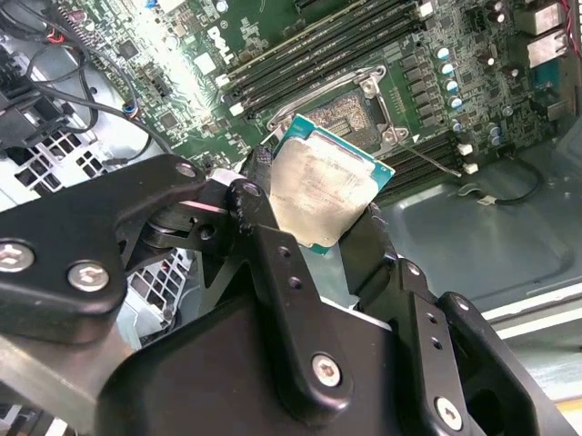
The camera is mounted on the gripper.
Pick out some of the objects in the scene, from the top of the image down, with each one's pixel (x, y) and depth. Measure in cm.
black RAM slot: [365, 14]; 25.1 cm
black cable: [45, 20]; 25.1 cm
black cable: [15, 23]; 24.4 cm
black RAM slot: [346, 58]; 26.8 cm
black RAM slot: [312, 59]; 26.8 cm
black cable: [80, 61]; 27.2 cm
green motherboard: [217, 79]; 26.0 cm
black cable: [94, 113]; 28.4 cm
black cable: [154, 134]; 29.9 cm
black cable: [480, 194]; 29.8 cm

